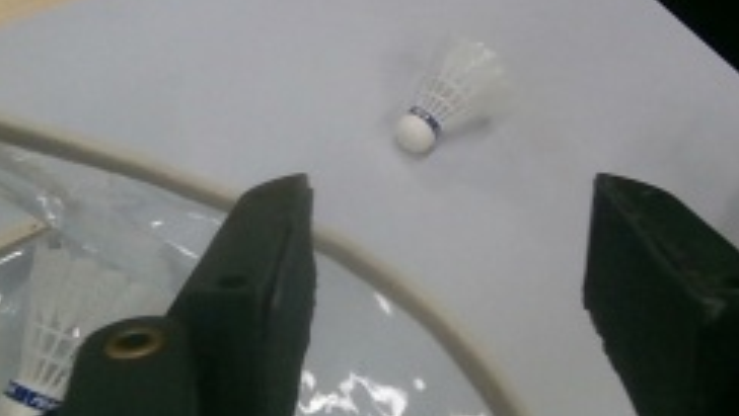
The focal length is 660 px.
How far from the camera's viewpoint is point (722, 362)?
0.232 ft

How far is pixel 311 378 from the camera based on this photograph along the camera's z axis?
0.344m

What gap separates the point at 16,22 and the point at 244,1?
139 mm

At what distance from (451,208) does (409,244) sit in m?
0.043

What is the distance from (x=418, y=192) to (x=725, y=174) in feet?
0.921

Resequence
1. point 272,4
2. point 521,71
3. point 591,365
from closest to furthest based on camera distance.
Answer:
point 591,365 < point 272,4 < point 521,71

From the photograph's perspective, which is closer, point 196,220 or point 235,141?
point 196,220

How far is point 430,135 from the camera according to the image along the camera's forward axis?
42.0 cm

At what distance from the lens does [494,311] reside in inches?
15.71

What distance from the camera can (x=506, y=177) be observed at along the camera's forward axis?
45.1 cm

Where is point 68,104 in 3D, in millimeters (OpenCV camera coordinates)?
(-166, -57, 366)

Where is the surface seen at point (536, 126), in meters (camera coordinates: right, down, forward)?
(0.124, -0.061, 0.483)

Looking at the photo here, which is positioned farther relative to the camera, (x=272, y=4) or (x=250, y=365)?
(x=272, y=4)

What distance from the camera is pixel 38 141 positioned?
14.6 centimetres

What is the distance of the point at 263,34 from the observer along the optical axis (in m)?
0.436

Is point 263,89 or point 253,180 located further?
point 263,89

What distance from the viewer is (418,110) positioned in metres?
0.421

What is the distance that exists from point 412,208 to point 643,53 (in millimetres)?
296

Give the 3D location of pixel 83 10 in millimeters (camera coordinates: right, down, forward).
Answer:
(-172, -119, 396)

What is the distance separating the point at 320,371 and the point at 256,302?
28.3cm

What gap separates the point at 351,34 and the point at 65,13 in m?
0.183

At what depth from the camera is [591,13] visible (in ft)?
1.869

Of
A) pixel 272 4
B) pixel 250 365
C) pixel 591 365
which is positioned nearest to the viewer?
pixel 250 365
